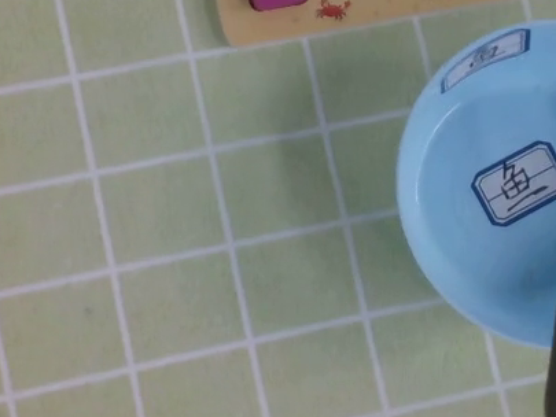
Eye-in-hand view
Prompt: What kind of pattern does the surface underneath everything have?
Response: It has a grid of pale lines forming green, tile-like squares.

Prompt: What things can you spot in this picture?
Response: A blue dish, part of a wooden board with a purple piece, and a green tiled surface

Prompt: Camera-to-point (179,225) range in cm? Number only.
Response: 35.4

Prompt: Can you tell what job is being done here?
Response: No clear task is visible

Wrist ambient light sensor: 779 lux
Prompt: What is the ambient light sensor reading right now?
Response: 779 lux

